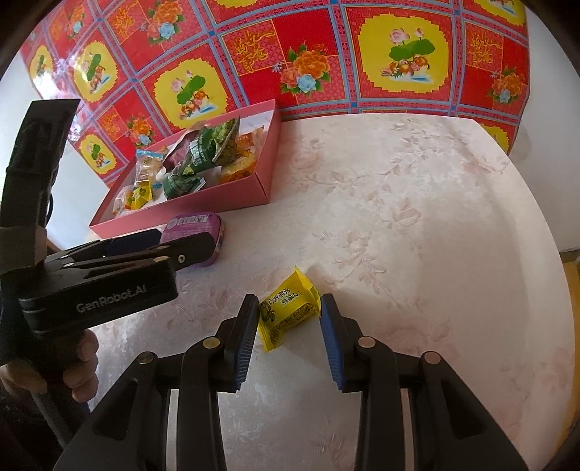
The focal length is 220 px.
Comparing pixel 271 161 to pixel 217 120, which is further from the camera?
pixel 217 120

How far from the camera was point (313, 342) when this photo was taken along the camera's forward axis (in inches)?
4.55

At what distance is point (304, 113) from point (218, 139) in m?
0.144

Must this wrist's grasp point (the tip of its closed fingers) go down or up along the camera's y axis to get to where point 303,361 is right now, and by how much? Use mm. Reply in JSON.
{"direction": "down", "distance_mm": 29}

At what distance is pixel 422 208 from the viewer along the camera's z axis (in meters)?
0.143

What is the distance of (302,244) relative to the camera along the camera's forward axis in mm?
154

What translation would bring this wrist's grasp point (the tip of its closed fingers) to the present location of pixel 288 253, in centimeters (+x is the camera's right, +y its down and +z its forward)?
(-0.3, -2.9, 2.4)

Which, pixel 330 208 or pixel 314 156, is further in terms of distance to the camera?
pixel 314 156

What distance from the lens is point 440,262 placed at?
118mm

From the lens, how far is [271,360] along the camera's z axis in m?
0.115

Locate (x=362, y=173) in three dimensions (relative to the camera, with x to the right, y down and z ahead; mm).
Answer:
(62, -60, 179)

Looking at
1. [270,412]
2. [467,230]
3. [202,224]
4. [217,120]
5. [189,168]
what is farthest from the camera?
[217,120]

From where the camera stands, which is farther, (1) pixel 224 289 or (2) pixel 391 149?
(2) pixel 391 149

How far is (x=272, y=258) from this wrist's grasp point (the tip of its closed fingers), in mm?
38

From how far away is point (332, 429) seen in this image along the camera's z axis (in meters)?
0.085

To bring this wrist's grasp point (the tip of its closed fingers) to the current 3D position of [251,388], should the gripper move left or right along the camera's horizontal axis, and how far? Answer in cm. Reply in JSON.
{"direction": "left", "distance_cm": 2.4}

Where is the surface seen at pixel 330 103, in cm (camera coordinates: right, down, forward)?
(5.2, -18.3, 24.6)

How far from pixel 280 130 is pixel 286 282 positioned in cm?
21.5

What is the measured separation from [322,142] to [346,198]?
3.61 inches

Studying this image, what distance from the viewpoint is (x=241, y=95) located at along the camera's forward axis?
24.7 centimetres

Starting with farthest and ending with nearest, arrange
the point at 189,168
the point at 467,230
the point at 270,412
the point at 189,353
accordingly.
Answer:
the point at 189,168, the point at 467,230, the point at 270,412, the point at 189,353

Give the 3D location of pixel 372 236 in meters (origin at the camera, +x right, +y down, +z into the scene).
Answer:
(0.055, -0.004, 0.143)

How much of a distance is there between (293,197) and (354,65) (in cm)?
18.8

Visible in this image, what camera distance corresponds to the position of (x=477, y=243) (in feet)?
0.375

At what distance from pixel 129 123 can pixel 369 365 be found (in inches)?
17.65

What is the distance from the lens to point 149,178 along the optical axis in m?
0.251

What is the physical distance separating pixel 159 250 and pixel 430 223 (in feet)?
0.573
